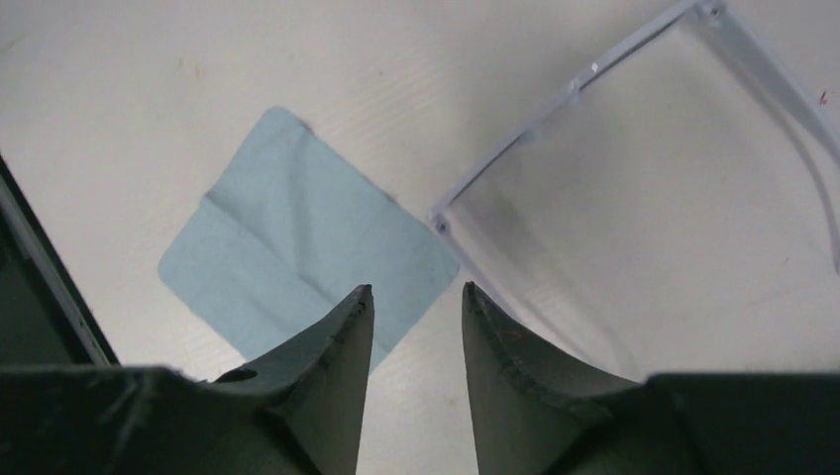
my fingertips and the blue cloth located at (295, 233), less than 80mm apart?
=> No
